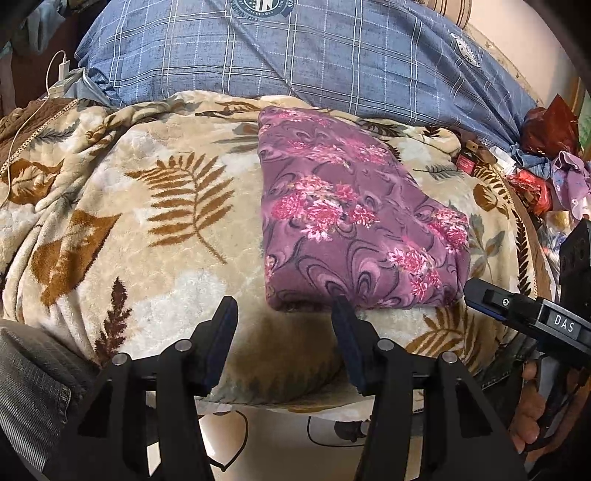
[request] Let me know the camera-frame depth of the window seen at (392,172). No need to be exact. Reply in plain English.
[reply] I'd need a view that shows the window, and this one doesn't.
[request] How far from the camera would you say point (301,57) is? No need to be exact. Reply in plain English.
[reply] From the lens, point (301,57) is about 38cm away.
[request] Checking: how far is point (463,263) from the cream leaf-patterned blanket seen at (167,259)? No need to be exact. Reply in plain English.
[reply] The distance of point (463,263) from the cream leaf-patterned blanket seen at (167,259) is about 28cm.
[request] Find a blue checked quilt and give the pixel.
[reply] (295,59)
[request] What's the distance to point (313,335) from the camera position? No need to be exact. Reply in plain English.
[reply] By my estimate, point (313,335) is 18cm from the camera.
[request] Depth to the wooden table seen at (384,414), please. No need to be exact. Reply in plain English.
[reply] I don't see a wooden table.
